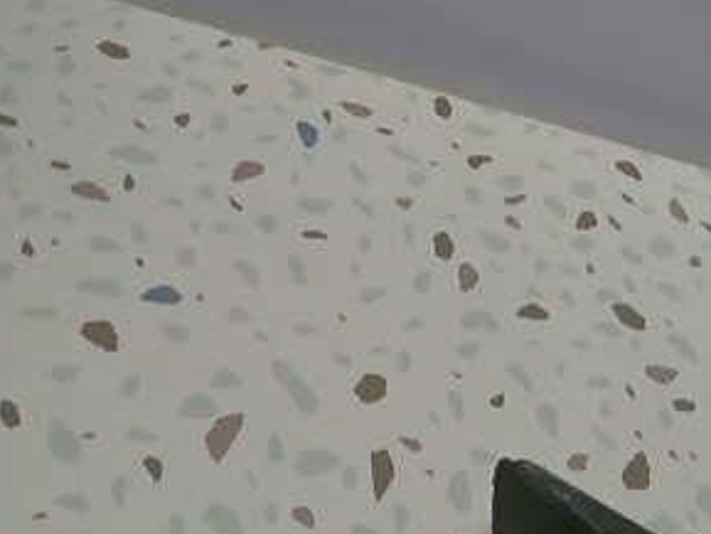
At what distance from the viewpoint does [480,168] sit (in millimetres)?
595

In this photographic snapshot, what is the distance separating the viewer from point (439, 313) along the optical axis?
509mm

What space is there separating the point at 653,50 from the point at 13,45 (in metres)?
0.401

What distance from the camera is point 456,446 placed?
0.458 metres

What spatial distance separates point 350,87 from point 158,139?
0.139 m

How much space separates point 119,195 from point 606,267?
283mm

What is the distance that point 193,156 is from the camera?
52.4 centimetres

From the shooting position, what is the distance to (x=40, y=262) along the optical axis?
44.7 cm

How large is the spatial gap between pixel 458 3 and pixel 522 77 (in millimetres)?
71

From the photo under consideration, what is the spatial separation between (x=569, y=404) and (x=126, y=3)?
35.5cm

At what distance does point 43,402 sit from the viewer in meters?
0.401

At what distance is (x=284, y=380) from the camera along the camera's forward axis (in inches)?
17.71

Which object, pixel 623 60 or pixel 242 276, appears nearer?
pixel 242 276

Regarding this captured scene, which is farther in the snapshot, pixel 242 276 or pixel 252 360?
pixel 242 276

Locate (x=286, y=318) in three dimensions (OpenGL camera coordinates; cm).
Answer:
(-3.5, -2.6, -47.3)

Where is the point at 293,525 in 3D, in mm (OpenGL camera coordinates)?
(-27, -110, -404)

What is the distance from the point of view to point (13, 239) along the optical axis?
450mm

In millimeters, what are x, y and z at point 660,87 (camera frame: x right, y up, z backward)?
(202, 119, -668)

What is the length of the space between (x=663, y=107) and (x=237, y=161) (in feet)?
1.032

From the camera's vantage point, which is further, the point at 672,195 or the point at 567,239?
the point at 672,195

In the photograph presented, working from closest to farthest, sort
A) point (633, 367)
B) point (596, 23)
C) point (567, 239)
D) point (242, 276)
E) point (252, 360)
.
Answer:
point (252, 360) → point (242, 276) → point (633, 367) → point (567, 239) → point (596, 23)

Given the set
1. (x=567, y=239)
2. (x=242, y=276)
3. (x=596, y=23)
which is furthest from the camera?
(x=596, y=23)

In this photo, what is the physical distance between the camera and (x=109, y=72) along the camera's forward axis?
1.790 ft
